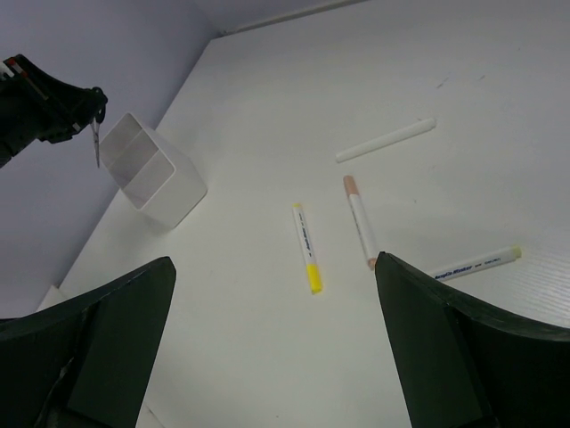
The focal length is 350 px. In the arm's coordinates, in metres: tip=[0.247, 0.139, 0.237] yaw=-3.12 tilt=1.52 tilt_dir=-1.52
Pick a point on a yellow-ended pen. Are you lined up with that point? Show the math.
Yellow-ended pen: pixel (313, 275)
Spot straight below the gripper: (420, 364)
Error right in the image: about -0.090 m
Error up in the image: about 0.103 m
Image right, in the arm's axes = (cos(yaw), sin(yaw)) = (cos(-3.12), sin(-3.12)) = (-1.000, -0.022)
Image up, in the arm's axes = (-sin(yaw), cos(yaw)) = (0.022, -1.000)
Move = error right * image right + error up * image up = -0.090 * (-1.000, -0.022) + 0.103 * (0.022, -1.000) = (0.092, -0.101) m
New position = tip + move = (0.247, 0.139) + (0.092, -0.101) = (0.339, 0.038) m
Length of the move = sqrt(0.092^2 + (-0.101)^2) = 0.137 m
Lined up (within 0.02 m)? 0.137 >= 0.02, so no
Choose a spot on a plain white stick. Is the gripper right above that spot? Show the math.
Plain white stick: pixel (426, 125)
Spot straight below the gripper: (420, 364)
Error right in the image: about 0.068 m
Error up in the image: about 0.242 m
Image right, in the arm's axes = (cos(yaw), sin(yaw)) = (cos(-3.12), sin(-3.12)) = (-1.000, -0.022)
Image up, in the arm's axes = (-sin(yaw), cos(yaw)) = (0.022, -1.000)
Move = error right * image right + error up * image up = 0.068 * (-1.000, -0.022) + 0.242 * (0.022, -1.000) = (-0.063, -0.243) m
New position = tip + move = (0.247, 0.139) + (-0.063, -0.243) = (0.184, -0.104) m
Length of the move = sqrt((-0.063)^2 + (-0.243)^2) = 0.251 m
Lined up (within 0.02 m)? 0.251 >= 0.02, so no
